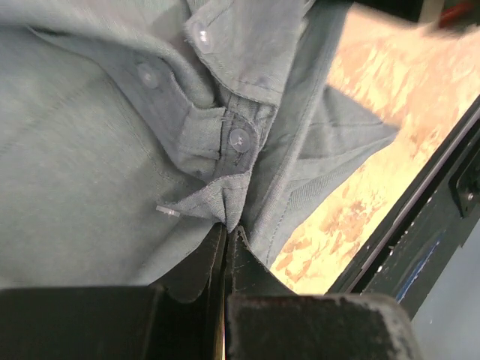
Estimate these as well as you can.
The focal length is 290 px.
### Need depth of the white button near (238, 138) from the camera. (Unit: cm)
14.6

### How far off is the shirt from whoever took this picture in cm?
14.8

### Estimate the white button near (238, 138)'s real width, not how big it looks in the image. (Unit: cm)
1.0

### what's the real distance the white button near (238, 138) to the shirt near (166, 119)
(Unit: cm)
3.8

